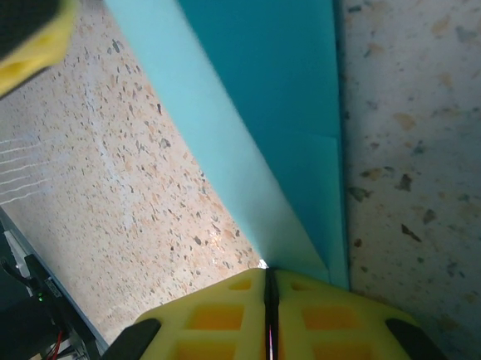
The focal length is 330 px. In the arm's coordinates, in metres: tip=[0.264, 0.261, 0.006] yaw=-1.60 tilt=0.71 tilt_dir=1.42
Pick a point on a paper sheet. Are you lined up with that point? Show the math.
Paper sheet: pixel (249, 60)
Where the gripper would land if lowered straight down: (275, 281)
Error right in the image ≈ 0.001 m
Error up in the image ≈ 0.061 m
Image right, in the arm's axes = (cos(yaw), sin(yaw)) = (cos(-1.60), sin(-1.60)) = (-0.029, -1.000)
Image up, in the arm's axes = (-sin(yaw), cos(yaw)) = (1.000, -0.029)
Move = error right * image right + error up * image up = 0.001 * (-0.029, -1.000) + 0.061 * (1.000, -0.029) = (0.061, -0.003) m
Goal = tip + move = (0.264, 0.261) + (0.061, -0.003) = (0.325, 0.258) m
Distance to move = sqrt(0.061^2 + (-0.003)^2) = 0.061 m
Lined up (within 0.02 m)? 0.061 >= 0.02, so no
